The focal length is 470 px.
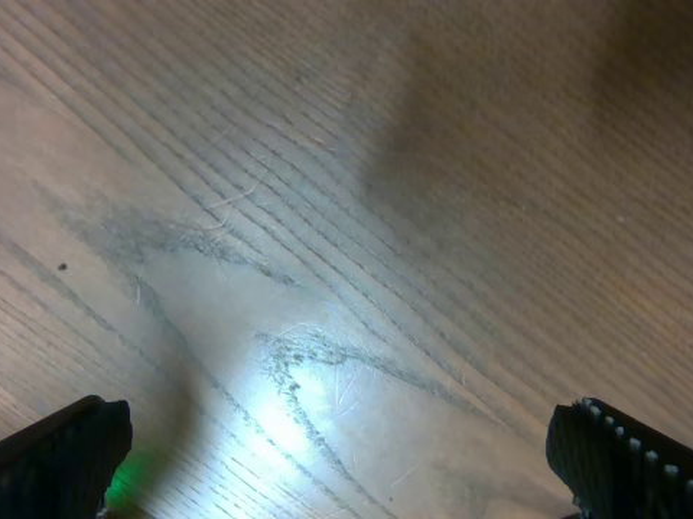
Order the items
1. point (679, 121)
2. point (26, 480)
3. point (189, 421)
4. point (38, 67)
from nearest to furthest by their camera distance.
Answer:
point (26, 480)
point (679, 121)
point (38, 67)
point (189, 421)

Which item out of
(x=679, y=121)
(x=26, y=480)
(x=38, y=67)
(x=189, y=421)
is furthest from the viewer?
(x=189, y=421)

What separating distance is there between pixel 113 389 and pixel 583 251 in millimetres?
226

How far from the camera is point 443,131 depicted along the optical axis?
0.587 ft

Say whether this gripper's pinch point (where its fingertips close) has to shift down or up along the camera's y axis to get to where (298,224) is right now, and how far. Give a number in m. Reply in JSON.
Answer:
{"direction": "up", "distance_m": 0.049}

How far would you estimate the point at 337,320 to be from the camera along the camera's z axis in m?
0.21

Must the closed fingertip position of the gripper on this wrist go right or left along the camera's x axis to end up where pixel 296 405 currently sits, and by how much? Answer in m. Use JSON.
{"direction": "left", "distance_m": 0.021}

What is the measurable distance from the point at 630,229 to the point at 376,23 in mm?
124

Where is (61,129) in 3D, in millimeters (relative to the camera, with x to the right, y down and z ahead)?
(-123, -56, 198)

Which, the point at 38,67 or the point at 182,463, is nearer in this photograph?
the point at 38,67

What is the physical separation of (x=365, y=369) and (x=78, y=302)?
0.14 metres

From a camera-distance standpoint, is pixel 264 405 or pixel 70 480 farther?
pixel 264 405

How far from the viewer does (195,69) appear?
18.4cm

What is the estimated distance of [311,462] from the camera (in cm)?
22.9

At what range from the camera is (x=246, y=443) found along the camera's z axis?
231 millimetres

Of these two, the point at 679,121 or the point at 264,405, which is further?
the point at 264,405

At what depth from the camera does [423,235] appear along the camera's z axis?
0.19 m

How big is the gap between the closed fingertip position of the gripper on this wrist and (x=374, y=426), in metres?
0.13

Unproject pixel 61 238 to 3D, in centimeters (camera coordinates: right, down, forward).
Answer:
(-13.1, -1.0, 21.3)

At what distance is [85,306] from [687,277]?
0.854 feet

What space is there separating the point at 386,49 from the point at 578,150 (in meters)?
0.08

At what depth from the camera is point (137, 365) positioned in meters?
0.23

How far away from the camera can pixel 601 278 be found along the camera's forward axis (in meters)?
0.19

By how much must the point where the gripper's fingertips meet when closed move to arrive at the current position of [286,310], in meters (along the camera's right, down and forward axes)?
(-0.024, -0.011, 0.113)

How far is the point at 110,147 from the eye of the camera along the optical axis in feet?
0.65

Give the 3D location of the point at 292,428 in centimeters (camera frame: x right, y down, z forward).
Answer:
(-2.6, 8.2, 22.5)

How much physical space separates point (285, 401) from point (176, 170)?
116mm
